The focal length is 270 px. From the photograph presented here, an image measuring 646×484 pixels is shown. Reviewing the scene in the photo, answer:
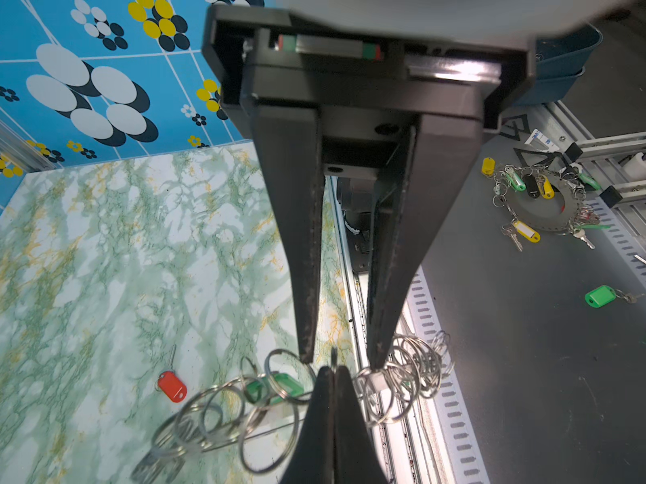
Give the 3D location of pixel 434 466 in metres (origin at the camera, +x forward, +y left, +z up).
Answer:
(0.344, -0.137, -0.257)

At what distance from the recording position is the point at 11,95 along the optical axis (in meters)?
0.569

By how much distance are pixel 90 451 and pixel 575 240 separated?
2.609 feet

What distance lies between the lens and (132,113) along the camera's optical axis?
24.63 inches

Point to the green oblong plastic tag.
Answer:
(276, 386)

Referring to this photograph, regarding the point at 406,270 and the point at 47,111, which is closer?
the point at 406,270

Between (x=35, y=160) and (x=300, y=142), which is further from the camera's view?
(x=35, y=160)

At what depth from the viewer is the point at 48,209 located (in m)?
0.595

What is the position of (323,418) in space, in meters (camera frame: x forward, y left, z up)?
(0.072, 0.000, -0.042)

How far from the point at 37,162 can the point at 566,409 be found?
1.142m

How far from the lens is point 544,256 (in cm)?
45.2

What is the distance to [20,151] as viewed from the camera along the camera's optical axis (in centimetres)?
65.3

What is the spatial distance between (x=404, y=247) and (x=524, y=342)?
1.427ft

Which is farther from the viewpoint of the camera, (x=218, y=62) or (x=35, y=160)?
(x=35, y=160)

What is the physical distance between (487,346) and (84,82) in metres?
0.884

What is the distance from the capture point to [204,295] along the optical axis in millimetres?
474

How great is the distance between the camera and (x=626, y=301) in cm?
40.6

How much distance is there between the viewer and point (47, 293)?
0.499 m
